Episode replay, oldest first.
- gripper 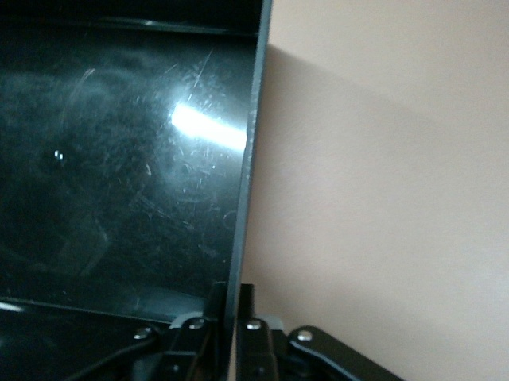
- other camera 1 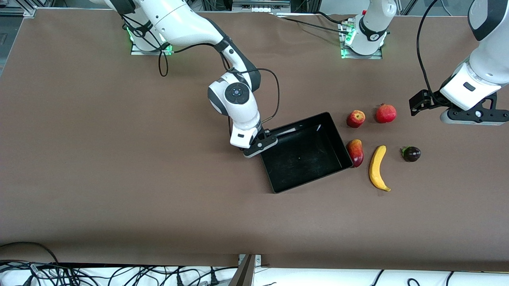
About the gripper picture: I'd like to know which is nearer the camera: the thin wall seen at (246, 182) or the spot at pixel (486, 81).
the thin wall seen at (246, 182)
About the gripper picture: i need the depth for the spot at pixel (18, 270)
approximately 20.6 cm
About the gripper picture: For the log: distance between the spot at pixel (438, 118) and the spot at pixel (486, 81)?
approximately 4.5 cm
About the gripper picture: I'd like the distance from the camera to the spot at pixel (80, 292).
approximately 20.3 cm
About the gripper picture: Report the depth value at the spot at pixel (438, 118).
approximately 22.2 cm
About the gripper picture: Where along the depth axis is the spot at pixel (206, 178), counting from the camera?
approximately 20.7 cm
